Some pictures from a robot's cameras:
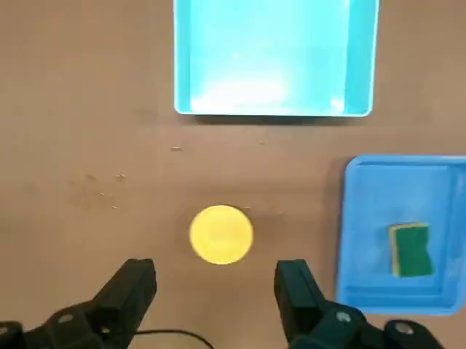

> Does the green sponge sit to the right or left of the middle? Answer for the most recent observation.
right
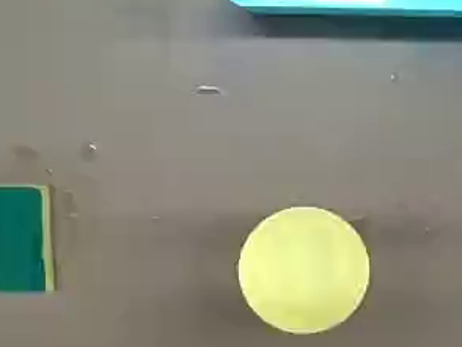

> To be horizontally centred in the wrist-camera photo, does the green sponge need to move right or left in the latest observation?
right
